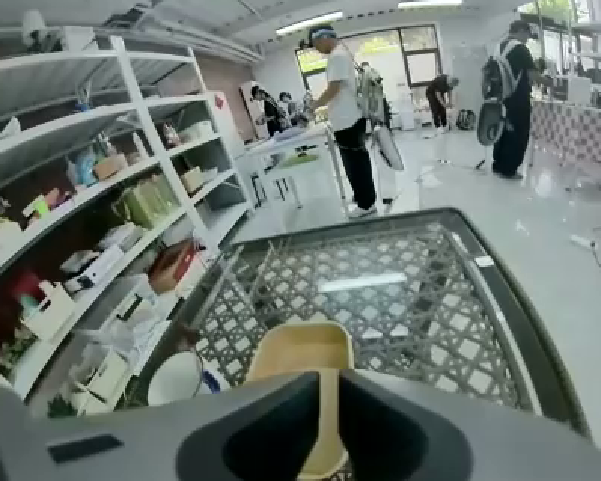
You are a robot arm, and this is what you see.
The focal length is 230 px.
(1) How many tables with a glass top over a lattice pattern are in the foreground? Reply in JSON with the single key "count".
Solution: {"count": 1}
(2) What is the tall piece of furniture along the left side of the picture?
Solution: A white shelving unit
(3) How far back from the lens is pixel (216, 299) (inches)? Digits only.
Solution: 18.1
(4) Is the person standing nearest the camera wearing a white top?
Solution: Yes, a white top.
